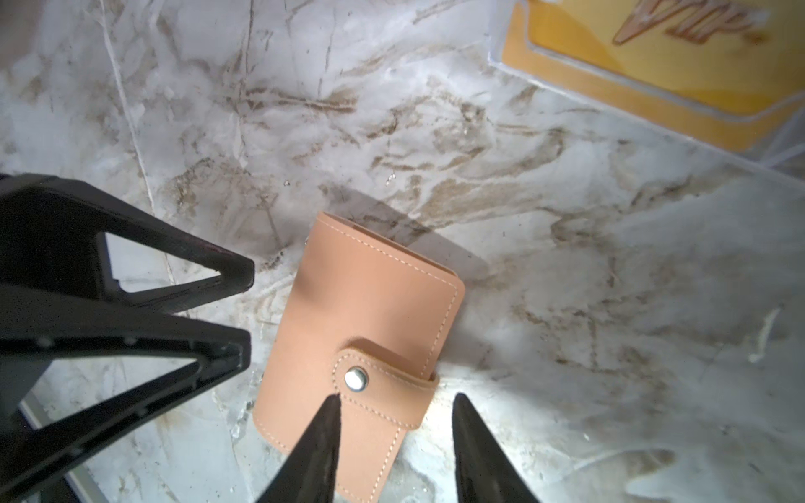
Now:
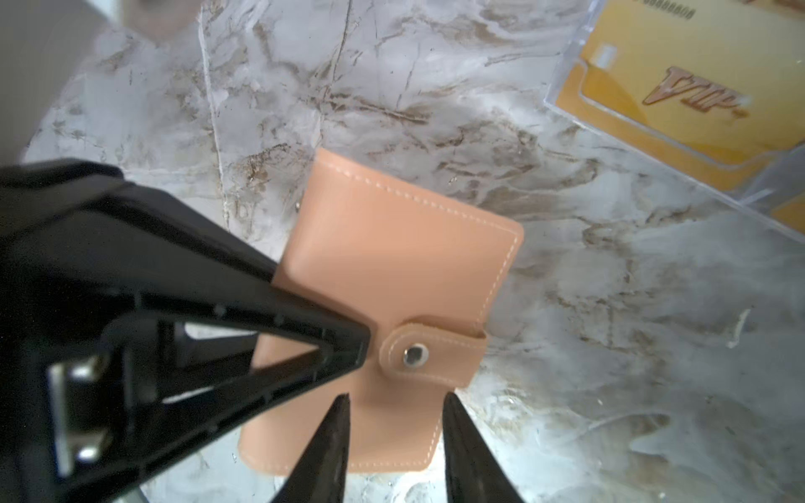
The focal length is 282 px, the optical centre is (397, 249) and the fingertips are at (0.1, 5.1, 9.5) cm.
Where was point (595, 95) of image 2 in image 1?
[549, 42]
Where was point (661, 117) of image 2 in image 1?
[640, 59]
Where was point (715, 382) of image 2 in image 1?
[733, 408]
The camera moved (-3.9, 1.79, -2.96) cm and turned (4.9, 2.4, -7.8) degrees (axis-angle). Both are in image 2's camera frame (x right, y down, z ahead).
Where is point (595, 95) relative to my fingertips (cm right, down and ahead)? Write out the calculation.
Same point in image 1: (549, 42)
Lens distortion: small
Corrected for the turn = (549, 42) rotated by (-4.9, -2.4, 7.8) degrees = (550, 101)
Disparity in x = 550 - 595 = -45 px
Pixels from centre = 550 - 397 = 153 px
Depth = (focal length · move right - pixels from centre · move ahead) / disparity = (282 · (-3.9) - 153 · (-2.96)) / (-45) = (-1099.8 - (-452.88)) / (-45) = -646.92 / (-45) = 14.4 cm
Right of the camera ≈ 10.2 cm
Down from the camera ≈ -7.3 cm
Offset = (right, down, depth) - fingertips = (10.2, -7.3, 14.4) - (0.1, 5.1, 9.5) = (10.1, -12.4, 4.9) cm
If I closed now, would that point be between the fingertips? no
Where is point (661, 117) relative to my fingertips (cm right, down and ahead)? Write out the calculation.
Same point in image 1: (640, 59)
Lens distortion: small
Corrected for the turn = (640, 59) rotated by (-4.9, -2.4, 7.8) degrees = (630, 128)
Disparity in x = 630 - 661 = -31 px
Pixels from centre = 630 - 397 = 233 px
Depth = (focal length · move right - pixels from centre · move ahead) / disparity = (282 · (-3.9) - 233 · (-2.96)) / (-31) = (-1099.8 - (-689.68)) / (-31) = -410.12 / (-31) = 13.2 cm
Right of the camera ≈ 12.4 cm
Down from the camera ≈ -5.8 cm
Offset = (right, down, depth) - fingertips = (12.4, -5.8, 13.2) - (0.1, 5.1, 9.5) = (12.3, -10.9, 3.7) cm
If I closed now, would that point be between the fingertips? no
